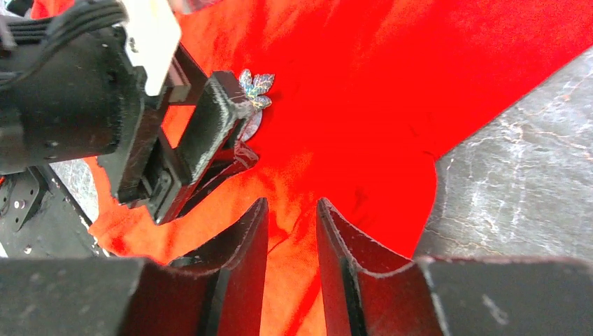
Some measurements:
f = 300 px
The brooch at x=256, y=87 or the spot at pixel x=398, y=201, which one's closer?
the spot at pixel x=398, y=201

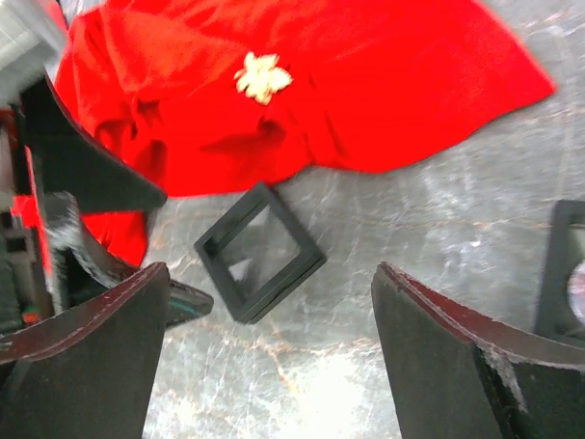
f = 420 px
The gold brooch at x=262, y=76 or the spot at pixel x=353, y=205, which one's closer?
the spot at pixel x=353, y=205

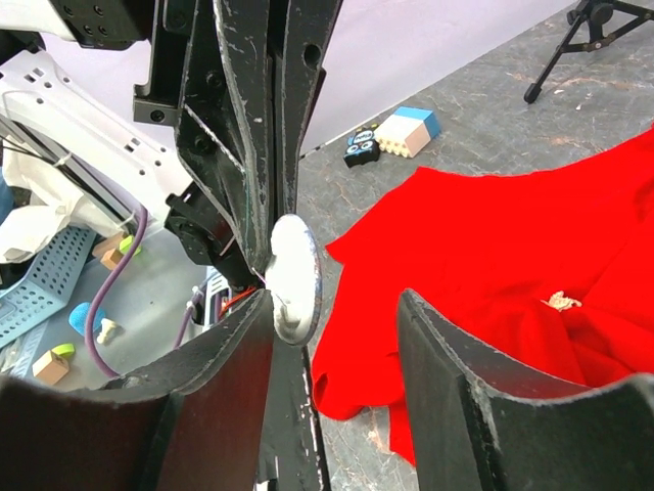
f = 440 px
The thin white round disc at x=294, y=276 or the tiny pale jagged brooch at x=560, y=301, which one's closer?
the thin white round disc

